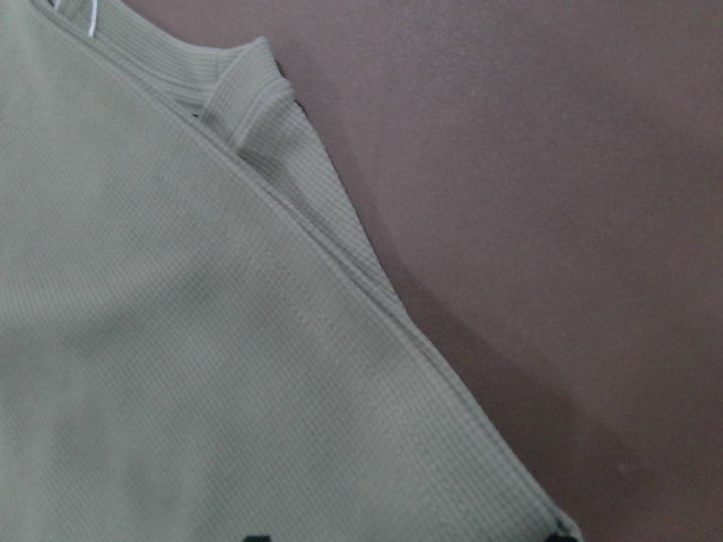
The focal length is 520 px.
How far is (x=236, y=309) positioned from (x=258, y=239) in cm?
2.5

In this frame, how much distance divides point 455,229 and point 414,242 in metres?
0.013

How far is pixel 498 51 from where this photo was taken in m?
0.162

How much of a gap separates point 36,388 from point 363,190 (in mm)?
149

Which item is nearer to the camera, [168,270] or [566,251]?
[566,251]

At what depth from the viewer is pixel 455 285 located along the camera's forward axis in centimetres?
15.8

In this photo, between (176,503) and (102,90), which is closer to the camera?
(176,503)

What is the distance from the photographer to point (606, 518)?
139 millimetres

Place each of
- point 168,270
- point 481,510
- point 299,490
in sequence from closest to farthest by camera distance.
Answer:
point 481,510
point 299,490
point 168,270

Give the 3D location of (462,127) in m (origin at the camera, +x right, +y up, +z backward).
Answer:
(0.031, 0.044, -0.163)

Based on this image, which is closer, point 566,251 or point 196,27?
point 566,251

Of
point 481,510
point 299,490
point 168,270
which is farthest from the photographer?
point 168,270

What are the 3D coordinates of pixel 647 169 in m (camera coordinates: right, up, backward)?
(0.080, 0.028, -0.146)

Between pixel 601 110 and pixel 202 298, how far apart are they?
0.465 ft

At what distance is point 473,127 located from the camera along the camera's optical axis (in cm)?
16.2

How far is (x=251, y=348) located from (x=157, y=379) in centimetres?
3.9

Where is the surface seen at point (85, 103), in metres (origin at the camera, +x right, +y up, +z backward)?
(-0.111, 0.066, -0.208)

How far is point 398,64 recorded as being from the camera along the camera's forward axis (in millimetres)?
172

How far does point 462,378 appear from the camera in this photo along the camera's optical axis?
0.155 metres

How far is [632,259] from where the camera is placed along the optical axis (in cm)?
14.4

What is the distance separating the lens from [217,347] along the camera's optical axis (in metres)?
0.180

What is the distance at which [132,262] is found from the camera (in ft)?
0.638

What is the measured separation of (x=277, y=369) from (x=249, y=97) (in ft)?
0.307
